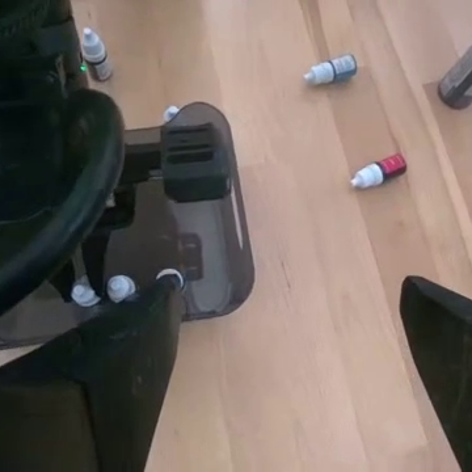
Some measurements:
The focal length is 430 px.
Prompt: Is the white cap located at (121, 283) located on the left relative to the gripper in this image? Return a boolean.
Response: true

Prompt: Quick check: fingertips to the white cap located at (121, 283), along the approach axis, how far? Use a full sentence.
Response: Measured along the approach axis, the fingertips are short of the white cap located at (121, 283) by 0.159 m.

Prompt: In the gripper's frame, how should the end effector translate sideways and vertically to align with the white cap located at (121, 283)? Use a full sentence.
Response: To center the white cap located at (121, 283) on the tool axis, the gripper moves 0.097 m left and 0.074 m down.

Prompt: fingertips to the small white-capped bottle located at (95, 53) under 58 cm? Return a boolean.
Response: true

